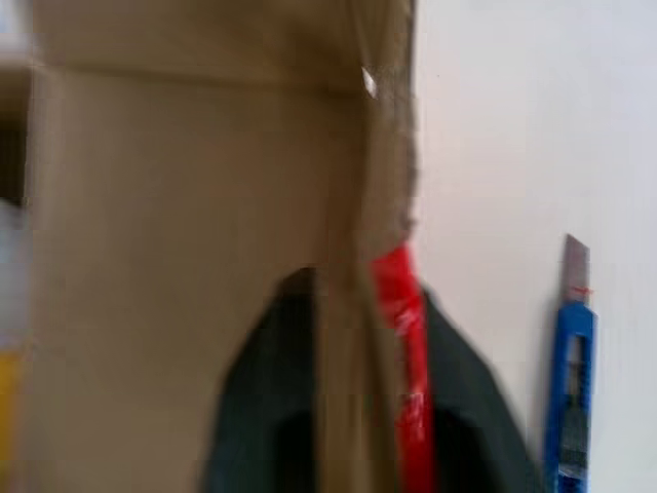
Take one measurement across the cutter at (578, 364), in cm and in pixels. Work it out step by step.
Real size: about 1.7 cm
Edge pixels: (551, 363), (594, 365)
Size in the image = sqrt((594 - 551)^2 + (365 - 363)^2) = 43 px
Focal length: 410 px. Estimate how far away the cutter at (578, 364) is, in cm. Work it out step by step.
Distance from the camera = focal length * real size / size in the image = 410 * 1.7 / 43 = 16.2 cm
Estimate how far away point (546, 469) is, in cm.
16.5
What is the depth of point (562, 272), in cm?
17.5
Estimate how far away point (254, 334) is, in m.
0.075
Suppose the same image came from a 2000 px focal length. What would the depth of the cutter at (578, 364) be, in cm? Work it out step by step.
Distance from the camera = focal length * real size / size in the image = 2000 * 1.7 / 43 = 79.1 cm
